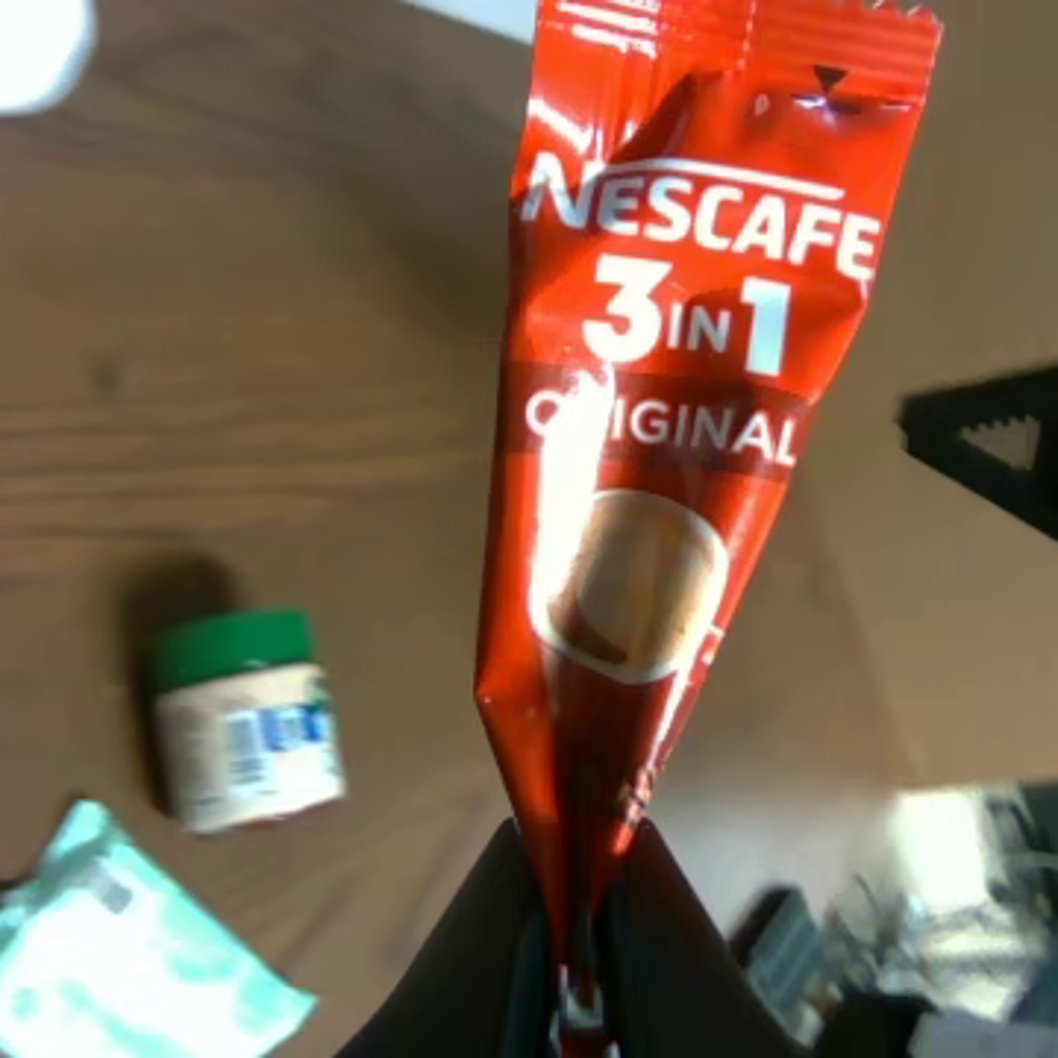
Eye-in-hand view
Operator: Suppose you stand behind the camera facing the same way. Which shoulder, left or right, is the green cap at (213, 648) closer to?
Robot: left
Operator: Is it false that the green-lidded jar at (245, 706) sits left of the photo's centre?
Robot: no
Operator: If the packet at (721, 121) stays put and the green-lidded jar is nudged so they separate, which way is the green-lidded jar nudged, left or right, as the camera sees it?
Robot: left
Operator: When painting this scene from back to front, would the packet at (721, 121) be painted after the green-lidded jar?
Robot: yes
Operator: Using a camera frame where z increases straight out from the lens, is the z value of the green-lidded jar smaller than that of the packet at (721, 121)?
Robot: no
